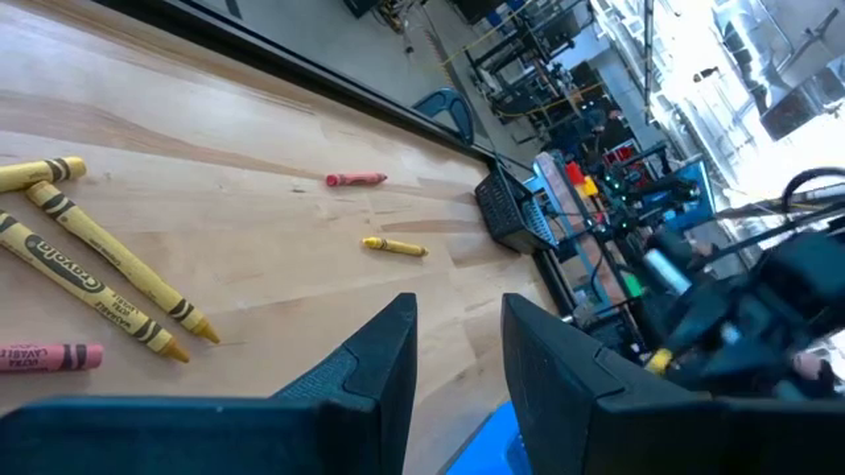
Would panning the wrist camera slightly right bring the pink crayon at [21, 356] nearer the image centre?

No

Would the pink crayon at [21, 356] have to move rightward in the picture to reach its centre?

Yes

